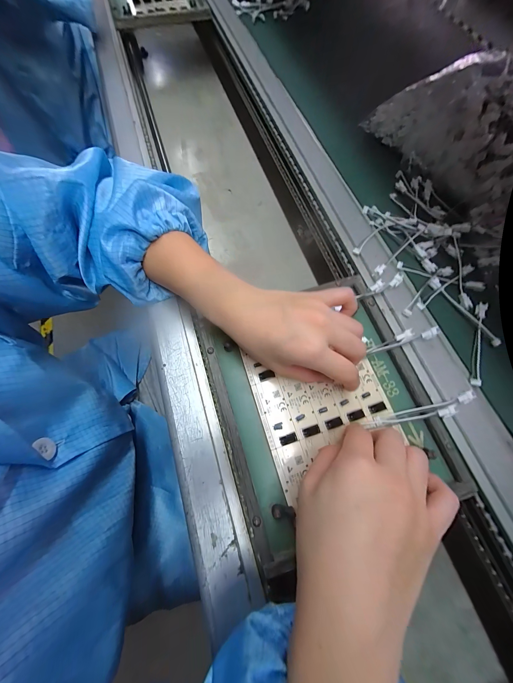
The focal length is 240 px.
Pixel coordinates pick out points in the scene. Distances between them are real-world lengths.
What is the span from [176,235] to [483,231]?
14.45 inches

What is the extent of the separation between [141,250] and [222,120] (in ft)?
1.864

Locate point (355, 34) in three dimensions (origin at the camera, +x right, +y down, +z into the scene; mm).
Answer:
(221, -687, 534)

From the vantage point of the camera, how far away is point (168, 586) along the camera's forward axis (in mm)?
353

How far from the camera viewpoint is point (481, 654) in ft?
0.843

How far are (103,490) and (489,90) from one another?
63.1 cm

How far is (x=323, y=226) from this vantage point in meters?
0.341

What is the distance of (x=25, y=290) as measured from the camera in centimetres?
22.0

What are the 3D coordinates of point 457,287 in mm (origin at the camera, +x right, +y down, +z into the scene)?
(241, -65, 287)

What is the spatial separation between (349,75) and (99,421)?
893mm

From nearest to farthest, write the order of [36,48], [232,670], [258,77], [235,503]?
[232,670]
[235,503]
[258,77]
[36,48]

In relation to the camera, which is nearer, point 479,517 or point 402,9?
point 479,517

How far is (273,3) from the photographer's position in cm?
52.7

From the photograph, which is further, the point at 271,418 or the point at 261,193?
the point at 261,193

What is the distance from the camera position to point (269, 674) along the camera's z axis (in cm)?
12.2

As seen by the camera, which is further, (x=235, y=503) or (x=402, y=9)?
(x=402, y=9)

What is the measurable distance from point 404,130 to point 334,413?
41.2cm

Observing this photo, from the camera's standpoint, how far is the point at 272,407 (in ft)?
0.805

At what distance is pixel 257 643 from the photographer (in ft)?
0.433

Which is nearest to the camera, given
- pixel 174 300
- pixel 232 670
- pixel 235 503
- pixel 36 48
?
pixel 232 670

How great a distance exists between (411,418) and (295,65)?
807 millimetres

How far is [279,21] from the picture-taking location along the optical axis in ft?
1.692

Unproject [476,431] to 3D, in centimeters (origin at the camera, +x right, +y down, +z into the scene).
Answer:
(21.8, 8.9, 23.7)
